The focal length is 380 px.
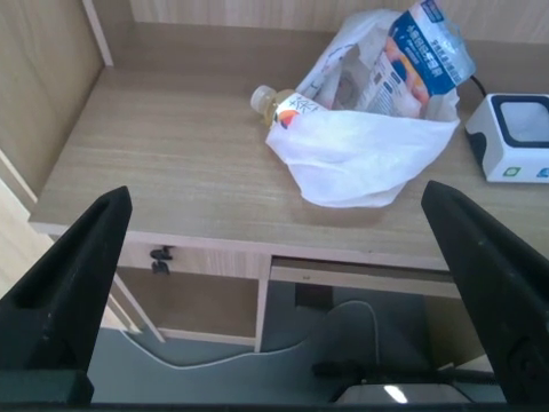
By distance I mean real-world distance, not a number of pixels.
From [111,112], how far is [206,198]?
22.0 cm

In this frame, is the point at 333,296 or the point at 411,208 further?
the point at 333,296

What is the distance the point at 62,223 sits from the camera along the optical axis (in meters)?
0.442

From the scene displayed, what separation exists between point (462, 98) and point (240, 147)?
0.360 meters

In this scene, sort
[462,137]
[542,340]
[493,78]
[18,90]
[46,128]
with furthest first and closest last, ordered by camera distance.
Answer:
[493,78], [462,137], [46,128], [18,90], [542,340]

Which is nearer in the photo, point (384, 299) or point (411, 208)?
point (411, 208)

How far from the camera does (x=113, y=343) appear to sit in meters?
1.012

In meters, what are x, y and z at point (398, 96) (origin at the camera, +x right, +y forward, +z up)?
(0.151, 0.491, 0.134)

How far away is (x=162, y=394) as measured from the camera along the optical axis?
0.952m

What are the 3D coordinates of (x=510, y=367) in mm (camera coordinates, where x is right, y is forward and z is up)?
(54, 92, -37)

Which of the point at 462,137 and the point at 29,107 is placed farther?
the point at 462,137

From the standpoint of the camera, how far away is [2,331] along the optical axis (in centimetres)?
7.0

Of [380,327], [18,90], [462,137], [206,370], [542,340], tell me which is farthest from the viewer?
[380,327]

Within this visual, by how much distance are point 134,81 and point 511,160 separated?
54.6cm

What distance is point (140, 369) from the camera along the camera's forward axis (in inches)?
38.59

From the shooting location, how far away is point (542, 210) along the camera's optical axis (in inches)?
20.22

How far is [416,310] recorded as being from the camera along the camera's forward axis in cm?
114.0

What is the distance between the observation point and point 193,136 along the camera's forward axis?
1.775 feet

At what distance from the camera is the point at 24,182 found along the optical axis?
1.535ft

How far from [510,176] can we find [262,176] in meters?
0.318

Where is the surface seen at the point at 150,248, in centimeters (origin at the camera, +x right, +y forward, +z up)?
(-16.6, 49.5, -5.8)

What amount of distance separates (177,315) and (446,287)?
65.3 cm

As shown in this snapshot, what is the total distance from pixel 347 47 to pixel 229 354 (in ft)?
2.679
